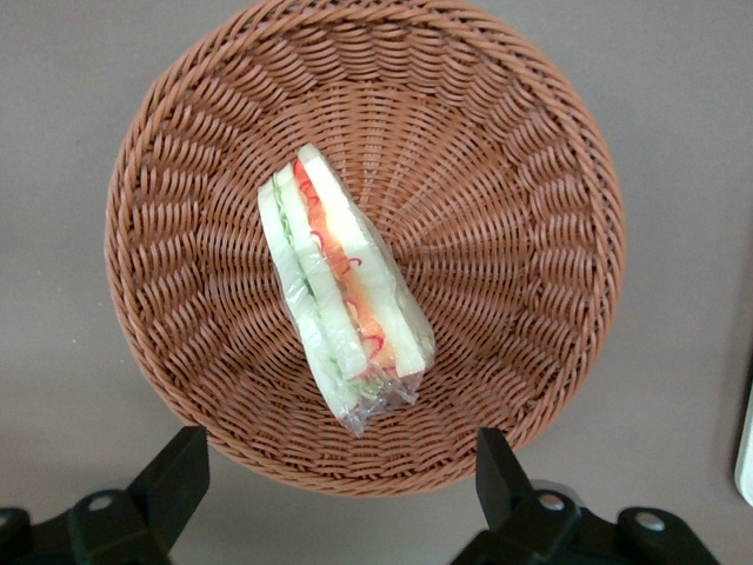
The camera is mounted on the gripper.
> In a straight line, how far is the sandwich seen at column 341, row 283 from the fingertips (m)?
0.077m.
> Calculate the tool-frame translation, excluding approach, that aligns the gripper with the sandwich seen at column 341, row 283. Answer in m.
0.006m left, 0.045m up.
